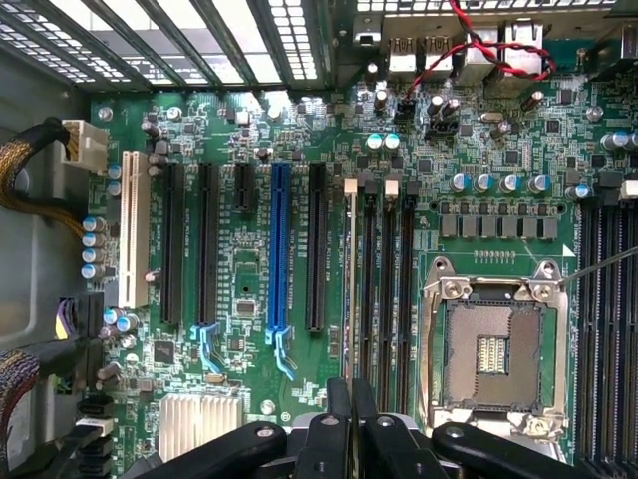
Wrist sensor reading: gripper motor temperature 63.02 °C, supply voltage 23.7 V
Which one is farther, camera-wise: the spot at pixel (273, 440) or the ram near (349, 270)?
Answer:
The ram near (349, 270)
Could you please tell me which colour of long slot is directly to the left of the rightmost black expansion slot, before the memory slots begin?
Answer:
The blue slot
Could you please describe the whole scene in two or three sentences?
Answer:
A green computer motherboard sits inside a metal case, with expansion slots on the left, memory slots in the middle and on the right, and an empty processor socket between the memory slots. Bundles of cables come in from the left, and a twisted red and black wire runs near the top. A black gripper reaches in from the bottom edge.
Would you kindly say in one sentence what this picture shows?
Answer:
The picture shows a robot gripper over a green computer motherboard mounted inside an open metal case.
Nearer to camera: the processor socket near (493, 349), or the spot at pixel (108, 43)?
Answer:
The spot at pixel (108, 43)
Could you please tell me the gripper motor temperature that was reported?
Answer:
63.02 °C
